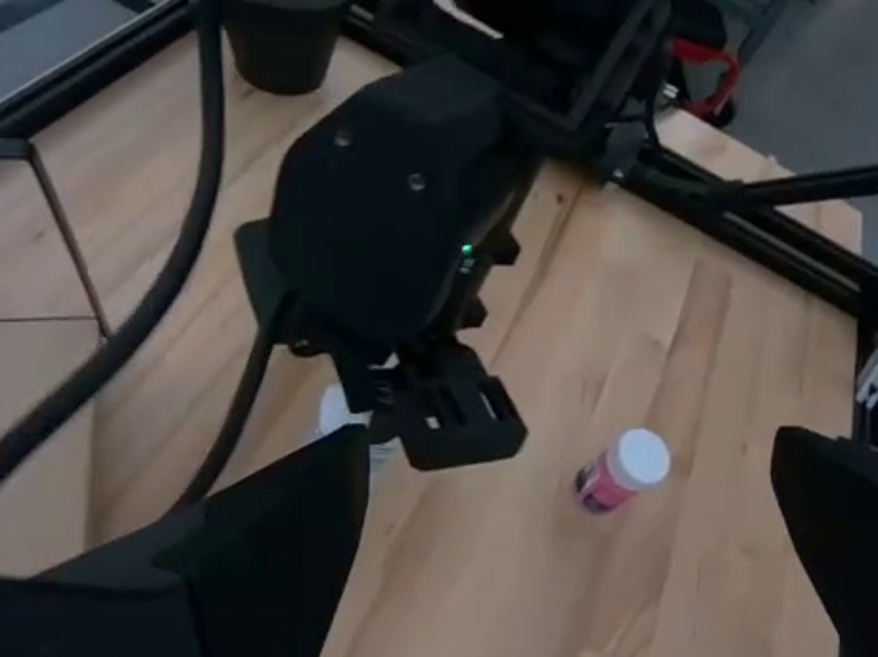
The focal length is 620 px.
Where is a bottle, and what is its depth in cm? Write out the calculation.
Position in the image: (629, 468)
Edges: (604, 452), (639, 493)
Size in the image = sqrt((639 - 604)^2 + (493 - 452)^2) = 54 px
Real size: about 3.4 cm
Depth = focal length * real size / size in the image = 620 * 3.4 / 54 = 39.0 cm
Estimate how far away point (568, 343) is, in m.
0.532
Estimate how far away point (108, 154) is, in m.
0.477
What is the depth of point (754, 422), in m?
0.557
